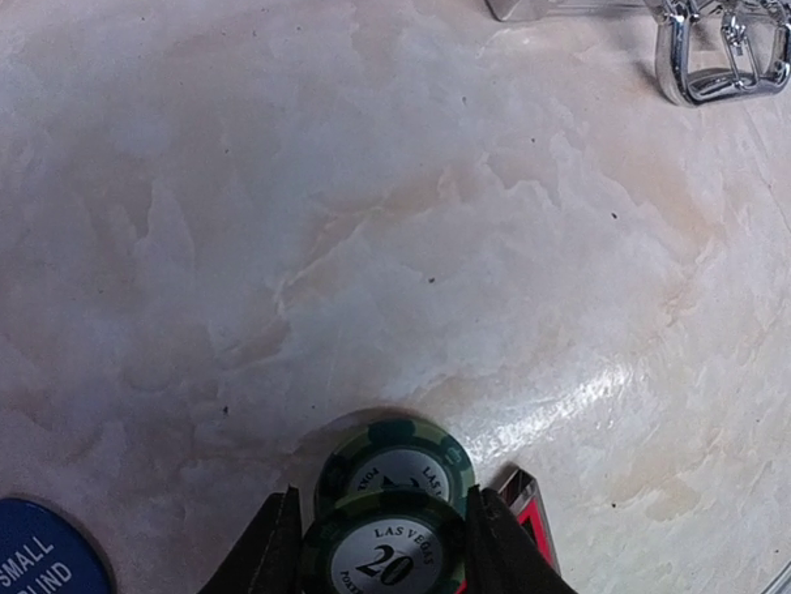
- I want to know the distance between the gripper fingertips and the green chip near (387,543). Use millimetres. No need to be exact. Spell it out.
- nineteen millimetres
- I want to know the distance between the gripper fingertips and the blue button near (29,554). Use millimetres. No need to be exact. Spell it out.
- one hundred two millimetres
